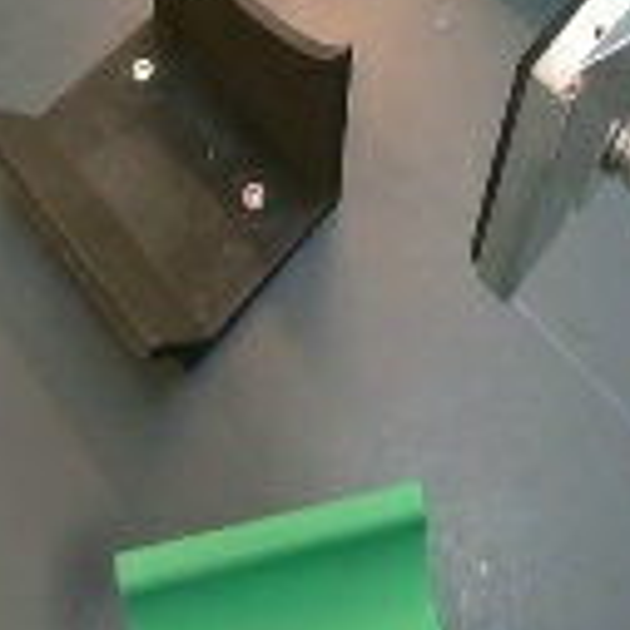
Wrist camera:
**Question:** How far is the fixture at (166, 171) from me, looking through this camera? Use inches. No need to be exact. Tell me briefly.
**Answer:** The distance from the camera to the fixture at (166, 171) is 13 inches.

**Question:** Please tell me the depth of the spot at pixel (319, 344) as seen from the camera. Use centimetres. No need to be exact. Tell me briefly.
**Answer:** Seen from the camera, the spot at pixel (319, 344) lies at a depth of 32 centimetres.

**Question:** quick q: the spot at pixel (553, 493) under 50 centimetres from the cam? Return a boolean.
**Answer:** true

